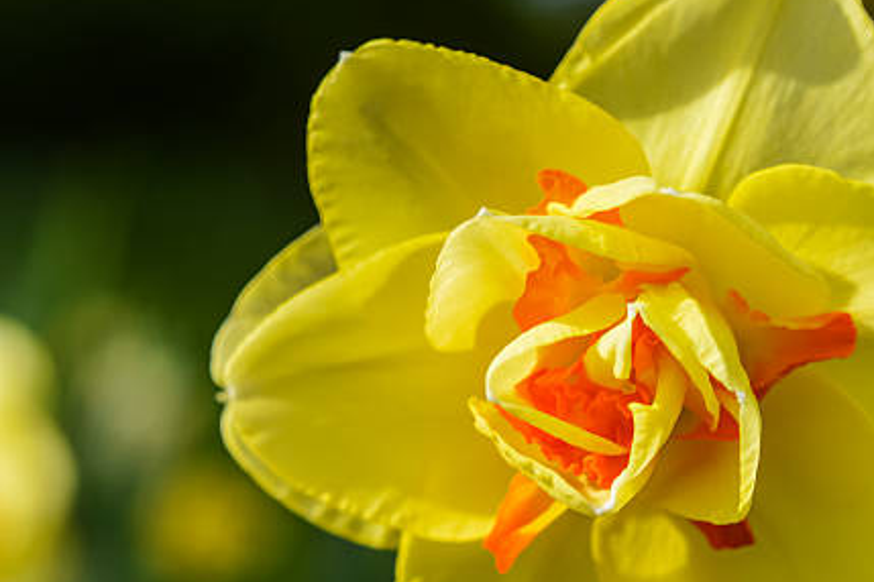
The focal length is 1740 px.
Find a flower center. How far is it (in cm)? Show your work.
Position in the image: (628, 379)
Edge pixels: (498, 444), (844, 314)
Size in the image = √((844 - 498)² + (444 - 314)²) = 370 px
Physical size ≈ 4.2 cm
Depth = focal length × physical size / size in the image = 1740 × 4.2 / 370 = 19.8 cm
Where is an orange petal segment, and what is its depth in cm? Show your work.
Position in the image: (569, 263)
Edge pixels: (565, 171), (573, 308)
Size in the image = √((573 - 565)² + (308 - 171)²) = 137 px
Physical size ≈ 1.6 cm
Depth = focal length × physical size / size in the image = 1740 × 1.6 / 137 = 20.3 cm
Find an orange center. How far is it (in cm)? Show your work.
Position in the image: (616, 405)
Edge pixels: (485, 540), (840, 312)
Size in the image = √((840 - 485)² + (540 - 312)²) = 422 px
Physical size ≈ 4.8 cm
Depth = focal length × physical size / size in the image = 1740 × 4.8 / 422 = 19.8 cm
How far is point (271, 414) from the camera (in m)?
0.20
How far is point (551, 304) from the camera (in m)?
0.20
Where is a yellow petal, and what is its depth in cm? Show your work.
Position in the image: (443, 143)
Edge pixels: (308, 155), (626, 131)
Size in the image = √((626 - 308)² + (155 - 131)²) = 319 px
Physical size ≈ 3.7 cm
Depth = focal length × physical size / size in the image = 1740 × 3.7 / 319 = 20.2 cm
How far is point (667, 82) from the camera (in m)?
0.21
